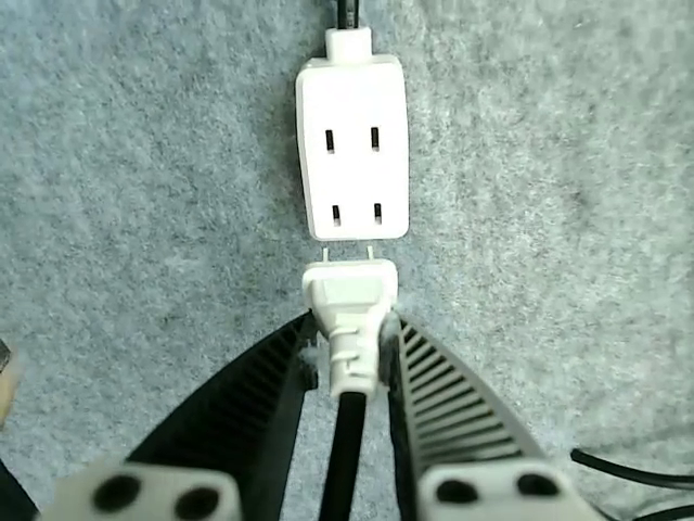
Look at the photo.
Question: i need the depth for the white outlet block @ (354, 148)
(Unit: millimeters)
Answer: about 129 mm

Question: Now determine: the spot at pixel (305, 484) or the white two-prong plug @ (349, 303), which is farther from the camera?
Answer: the spot at pixel (305, 484)

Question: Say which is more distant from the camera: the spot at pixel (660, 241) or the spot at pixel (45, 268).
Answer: the spot at pixel (45, 268)

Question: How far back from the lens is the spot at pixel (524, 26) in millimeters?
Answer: about 129 mm

